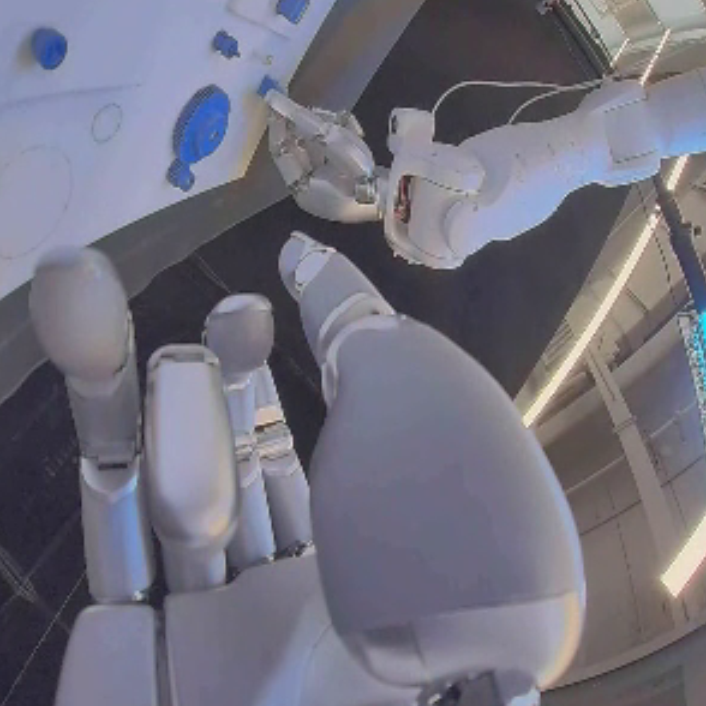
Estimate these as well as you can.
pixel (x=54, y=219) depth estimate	5.8 in
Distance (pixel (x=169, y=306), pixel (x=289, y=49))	23.7 in
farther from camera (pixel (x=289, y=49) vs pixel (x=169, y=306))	Pixel (x=169, y=306)
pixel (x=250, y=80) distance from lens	10.5 in
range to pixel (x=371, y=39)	17.9 in
